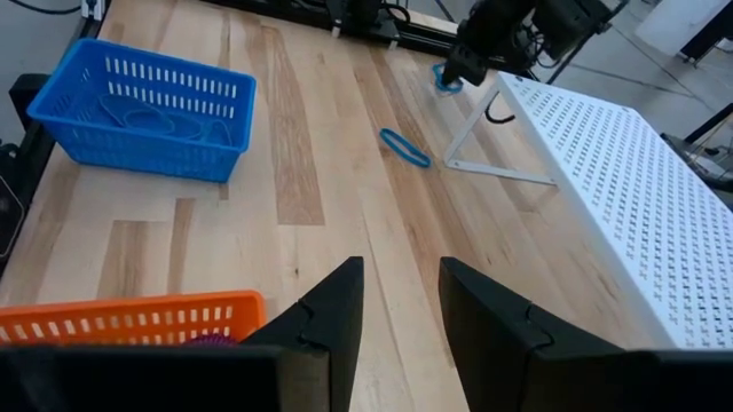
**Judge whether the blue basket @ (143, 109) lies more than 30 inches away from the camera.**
no

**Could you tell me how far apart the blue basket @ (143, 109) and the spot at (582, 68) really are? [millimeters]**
4098 millimeters

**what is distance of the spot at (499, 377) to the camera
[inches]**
2.7 inches

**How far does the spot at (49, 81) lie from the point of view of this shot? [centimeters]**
28.5 centimeters

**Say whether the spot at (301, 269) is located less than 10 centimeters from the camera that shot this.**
no

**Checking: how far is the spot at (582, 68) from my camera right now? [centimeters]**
354.2 centimeters

